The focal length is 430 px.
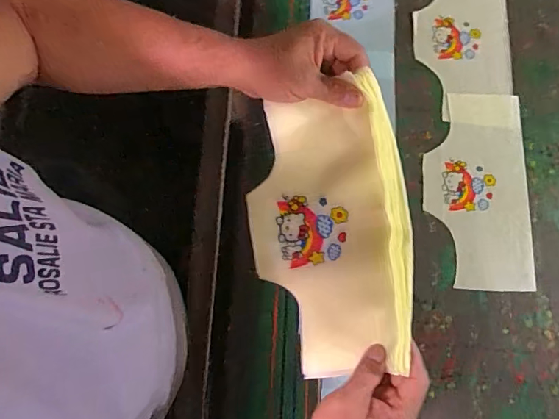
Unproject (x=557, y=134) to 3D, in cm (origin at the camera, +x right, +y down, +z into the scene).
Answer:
(43.3, -11.6, 66.5)

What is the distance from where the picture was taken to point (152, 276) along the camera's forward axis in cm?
49.0

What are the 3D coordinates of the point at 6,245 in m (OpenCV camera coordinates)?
(-0.189, 0.025, 0.295)

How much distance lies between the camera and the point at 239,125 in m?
0.664

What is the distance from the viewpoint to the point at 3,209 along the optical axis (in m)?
0.307

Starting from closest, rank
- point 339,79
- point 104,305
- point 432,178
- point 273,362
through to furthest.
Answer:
point 104,305 < point 339,79 < point 273,362 < point 432,178

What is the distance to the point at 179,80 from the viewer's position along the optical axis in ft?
1.499

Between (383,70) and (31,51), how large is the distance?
48.8 centimetres

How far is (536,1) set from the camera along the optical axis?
2.354 feet

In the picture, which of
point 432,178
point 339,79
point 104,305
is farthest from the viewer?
point 432,178

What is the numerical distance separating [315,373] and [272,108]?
28.2cm

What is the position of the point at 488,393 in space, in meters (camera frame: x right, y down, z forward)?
(0.275, 0.243, 0.562)

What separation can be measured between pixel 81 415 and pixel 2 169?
0.650 ft

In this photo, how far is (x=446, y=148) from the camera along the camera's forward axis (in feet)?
2.130

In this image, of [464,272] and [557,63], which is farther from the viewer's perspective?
[557,63]

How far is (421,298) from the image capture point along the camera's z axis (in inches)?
23.52

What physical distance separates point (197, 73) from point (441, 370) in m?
0.484

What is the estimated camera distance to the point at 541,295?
59.9 centimetres

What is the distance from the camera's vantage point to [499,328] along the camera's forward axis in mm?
583

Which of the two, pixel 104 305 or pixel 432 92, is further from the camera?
pixel 432 92

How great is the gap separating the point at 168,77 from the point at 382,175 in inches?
9.71

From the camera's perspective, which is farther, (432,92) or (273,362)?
(432,92)

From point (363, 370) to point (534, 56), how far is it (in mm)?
600
